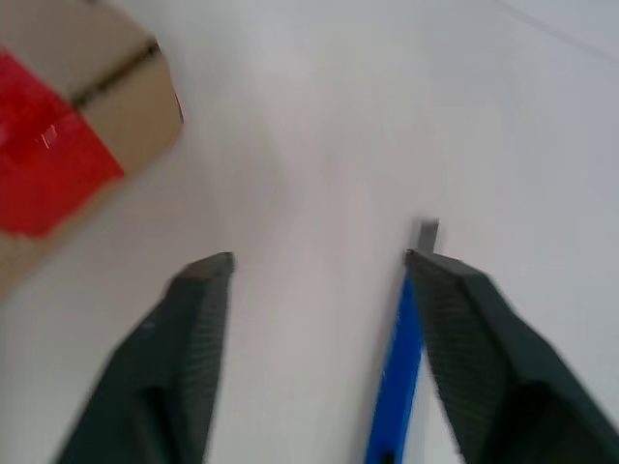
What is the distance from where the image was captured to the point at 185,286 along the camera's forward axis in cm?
7.5

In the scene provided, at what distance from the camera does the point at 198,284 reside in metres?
0.076

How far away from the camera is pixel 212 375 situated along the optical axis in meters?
0.075

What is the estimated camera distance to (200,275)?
8.1 centimetres

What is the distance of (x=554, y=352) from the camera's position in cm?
6.4

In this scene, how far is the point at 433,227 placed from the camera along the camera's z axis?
7.89 inches

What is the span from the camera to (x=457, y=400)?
0.073m
